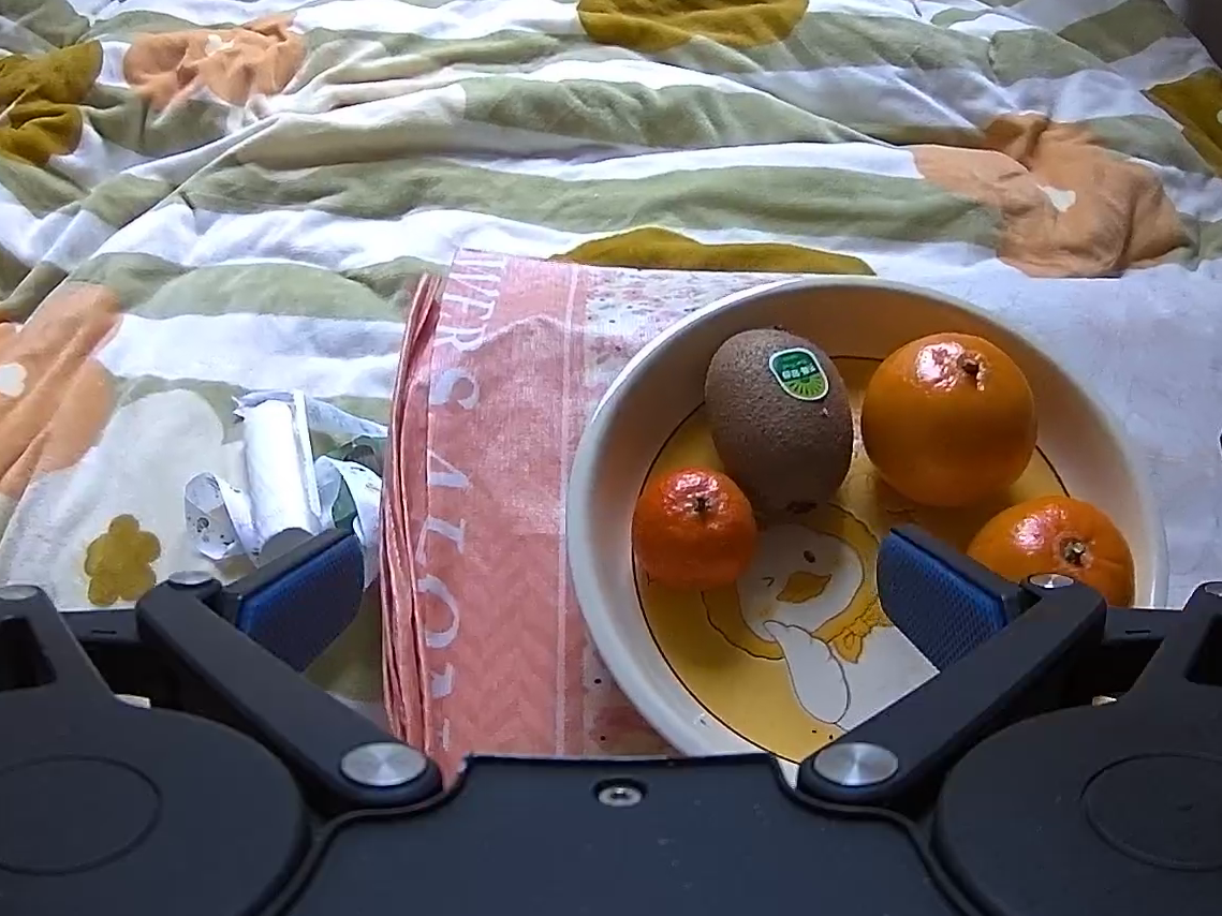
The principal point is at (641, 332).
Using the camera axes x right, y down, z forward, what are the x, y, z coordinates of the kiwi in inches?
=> [2.0, 0.6, 9.8]
